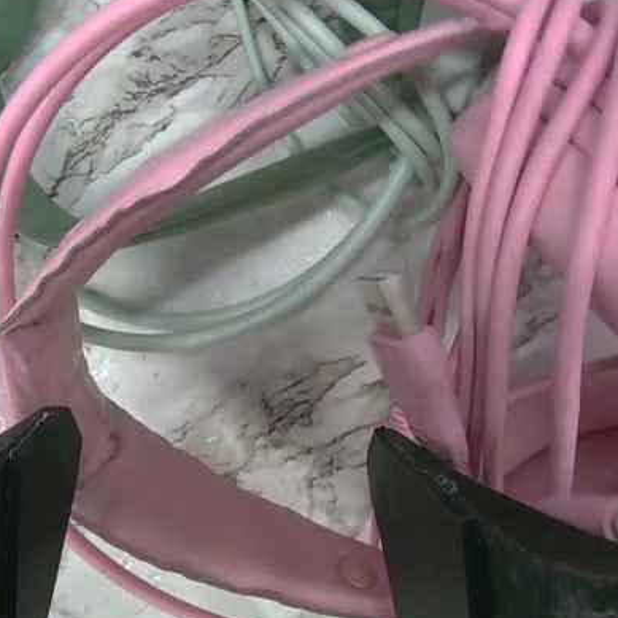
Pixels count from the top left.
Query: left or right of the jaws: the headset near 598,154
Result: Right, I think.
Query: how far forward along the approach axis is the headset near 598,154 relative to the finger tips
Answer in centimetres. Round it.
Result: It's 2 centimetres.
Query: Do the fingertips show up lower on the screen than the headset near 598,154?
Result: Yes.
